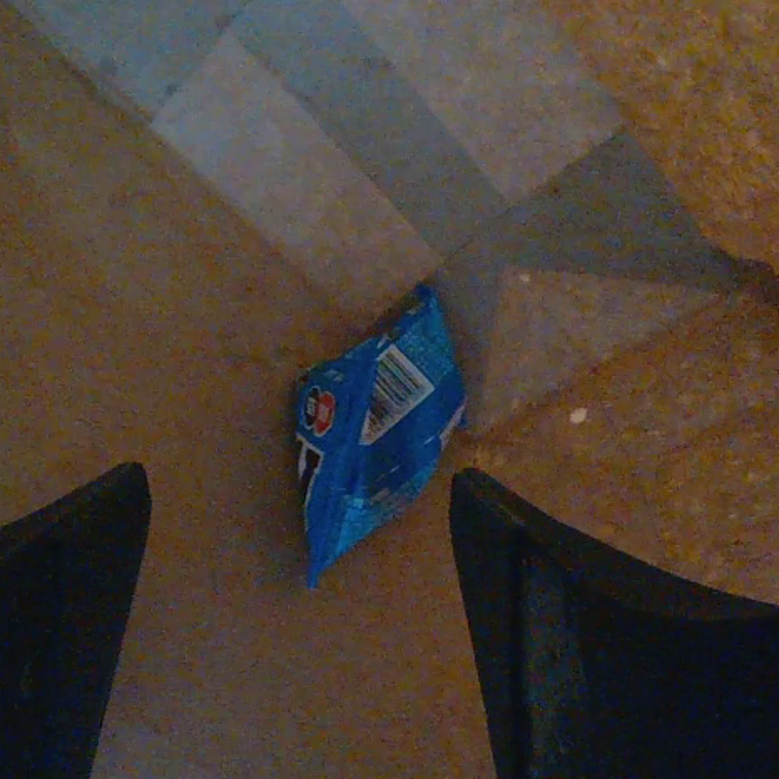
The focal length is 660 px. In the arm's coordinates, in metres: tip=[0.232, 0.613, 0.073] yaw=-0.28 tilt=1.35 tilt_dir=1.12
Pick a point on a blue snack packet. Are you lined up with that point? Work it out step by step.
Blue snack packet: pixel (375, 430)
Where the gripper would land if lowered straight down: (190, 517)
Error right in the picture ≈ 0.071 m
Error up in the picture ≈ 0.042 m
Picture right, in the arm's axes = (cos(yaw), sin(yaw)) = (cos(-0.28), sin(-0.28)) = (0.961, -0.276)
Picture up, in the arm's axes = (-sin(yaw), cos(yaw)) = (0.276, 0.961)
Move = error right × picture right + error up × picture up = 0.071 × (0.961, -0.276) + 0.042 × (0.276, 0.961) = (0.080, 0.021) m
New position = tip + move = (0.232, 0.613) + (0.080, 0.021) = (0.312, 0.634) m
Distance to move = √(0.080² + 0.021²) = 0.083 m
Lined up (within 0.02 m)? 0.083 ≥ 0.02, so no
